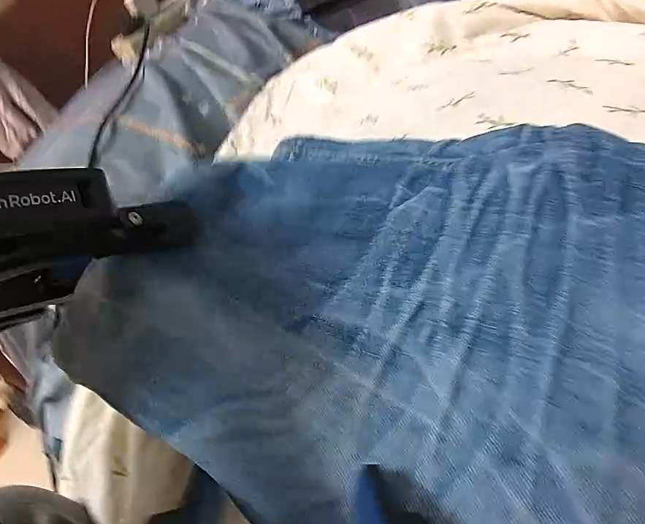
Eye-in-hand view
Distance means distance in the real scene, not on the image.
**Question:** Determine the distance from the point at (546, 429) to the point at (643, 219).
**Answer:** That's roughly 0.078 m.

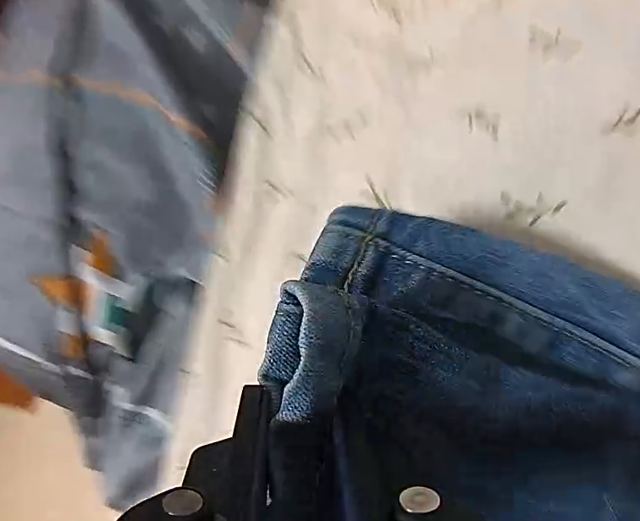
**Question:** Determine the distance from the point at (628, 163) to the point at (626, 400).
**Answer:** That's roughly 0.078 m.

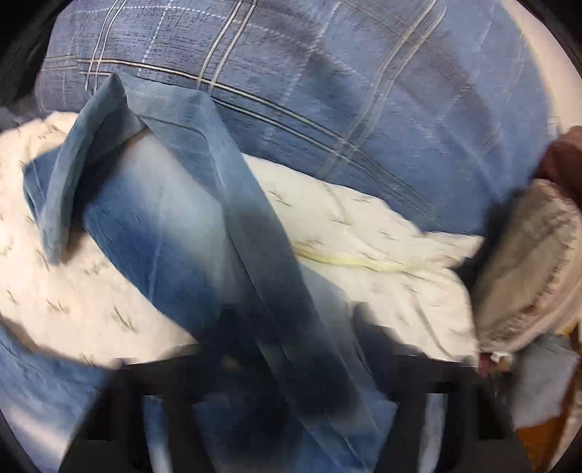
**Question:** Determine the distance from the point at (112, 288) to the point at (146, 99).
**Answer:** That's roughly 0.171 m.

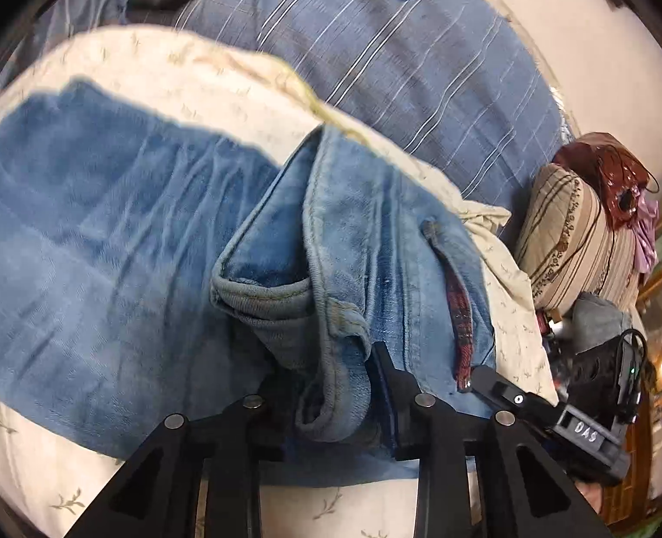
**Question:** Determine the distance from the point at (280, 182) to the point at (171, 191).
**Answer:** That's roughly 0.073 m.

